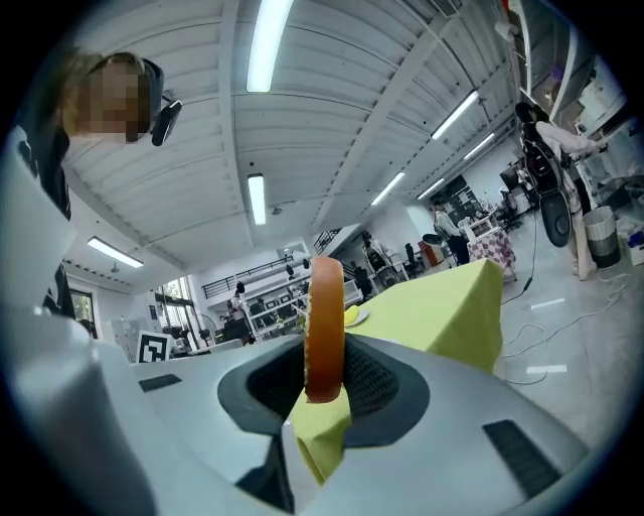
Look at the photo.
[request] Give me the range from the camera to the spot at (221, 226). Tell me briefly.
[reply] Looks like 2.75 m.
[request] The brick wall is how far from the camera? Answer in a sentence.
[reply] I can't answer that: there isn't a brick wall in the photo.
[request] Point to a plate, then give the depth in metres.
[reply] (361, 315), 0.61 m
